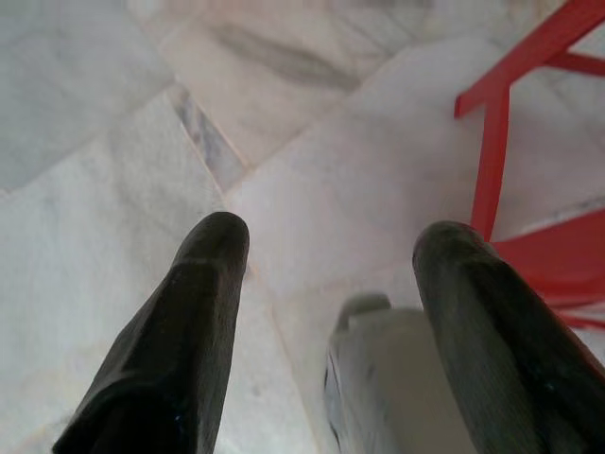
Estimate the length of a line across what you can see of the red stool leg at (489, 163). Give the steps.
Physical size ≈ 2.7 cm
Opposite edges: (479, 162), (503, 165)
Apparent size = √((503 - 479)² + (165 - 162)²) = 24 px
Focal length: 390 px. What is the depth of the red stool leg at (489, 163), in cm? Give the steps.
Depth = focal length · physical size / apparent size = 390 · 2.7 / 24 = 43.9 cm
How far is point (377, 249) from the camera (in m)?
0.56
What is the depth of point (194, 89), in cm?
61.6
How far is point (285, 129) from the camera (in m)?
0.60
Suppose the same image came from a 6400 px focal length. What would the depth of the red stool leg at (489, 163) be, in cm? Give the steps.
Depth = focal length · physical size / apparent size = 6400 · 2.7 / 24 = 720.0 cm
